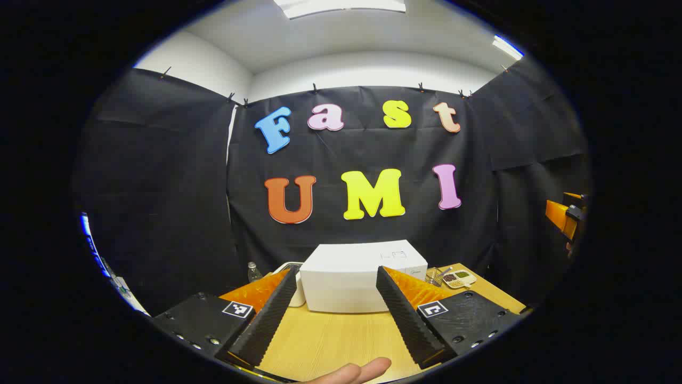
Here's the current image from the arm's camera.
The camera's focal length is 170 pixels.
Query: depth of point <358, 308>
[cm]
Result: 43.9
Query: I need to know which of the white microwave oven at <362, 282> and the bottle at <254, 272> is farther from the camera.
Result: bottle
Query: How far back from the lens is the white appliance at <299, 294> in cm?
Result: 48.6
